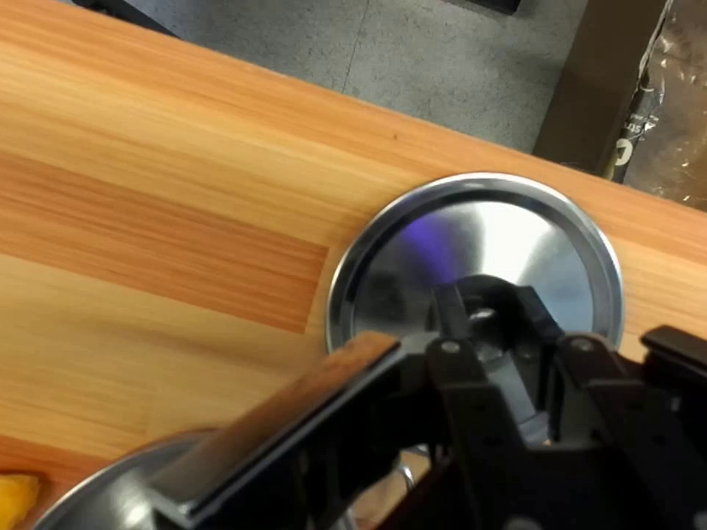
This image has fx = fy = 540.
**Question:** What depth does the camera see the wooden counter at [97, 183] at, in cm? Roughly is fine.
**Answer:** Somewhere near 17cm.

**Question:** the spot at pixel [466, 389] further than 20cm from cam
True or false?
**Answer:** False

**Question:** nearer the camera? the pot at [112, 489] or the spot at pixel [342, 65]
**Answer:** The pot at [112, 489] is closer to the camera.

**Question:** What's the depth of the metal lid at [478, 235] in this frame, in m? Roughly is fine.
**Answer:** Roughly 0.17m.

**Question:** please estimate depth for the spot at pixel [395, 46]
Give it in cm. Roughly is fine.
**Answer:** The depth is 71cm.

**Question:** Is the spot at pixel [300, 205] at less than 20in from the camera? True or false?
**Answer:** True

